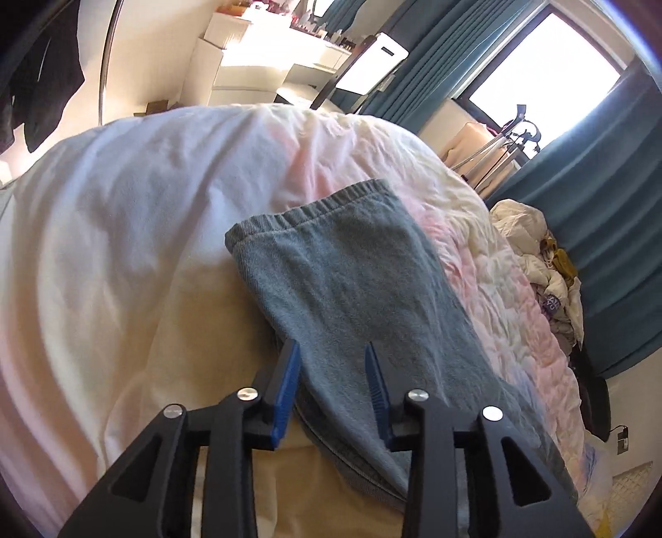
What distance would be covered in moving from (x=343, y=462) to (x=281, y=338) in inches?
3.94

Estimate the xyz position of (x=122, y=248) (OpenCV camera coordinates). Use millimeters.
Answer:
(-153, -26, 140)

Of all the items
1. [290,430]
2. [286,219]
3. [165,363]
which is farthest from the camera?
[286,219]

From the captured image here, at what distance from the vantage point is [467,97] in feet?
3.953

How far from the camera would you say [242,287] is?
0.567 feet

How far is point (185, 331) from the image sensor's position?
0.140 m

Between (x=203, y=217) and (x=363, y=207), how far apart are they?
14.3 centimetres

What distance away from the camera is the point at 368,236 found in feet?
0.724

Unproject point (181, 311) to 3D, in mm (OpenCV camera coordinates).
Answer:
(-96, 18, 143)

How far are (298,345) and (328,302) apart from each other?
0.074 metres

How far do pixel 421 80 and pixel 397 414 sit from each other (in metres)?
1.840

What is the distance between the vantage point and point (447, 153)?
4.348 ft

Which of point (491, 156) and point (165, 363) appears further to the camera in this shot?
point (491, 156)

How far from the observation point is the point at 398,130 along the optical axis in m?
0.529

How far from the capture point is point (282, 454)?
14.0 centimetres

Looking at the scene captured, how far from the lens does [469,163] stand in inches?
48.46
